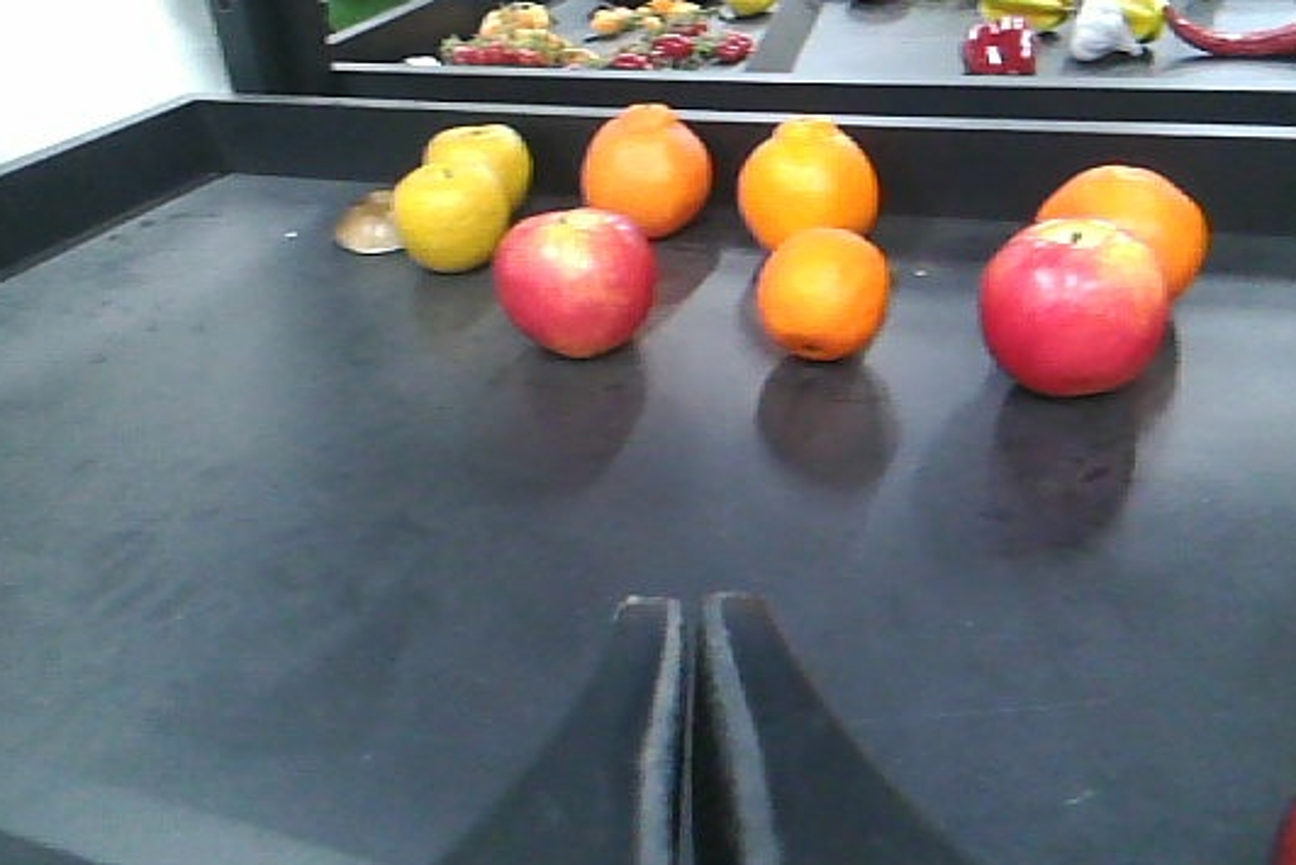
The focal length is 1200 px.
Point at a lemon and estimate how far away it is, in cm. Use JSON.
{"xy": [451, 205], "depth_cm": 85.5}
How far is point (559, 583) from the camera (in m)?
0.551
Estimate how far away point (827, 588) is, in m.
0.533
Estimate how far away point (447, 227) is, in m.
0.855
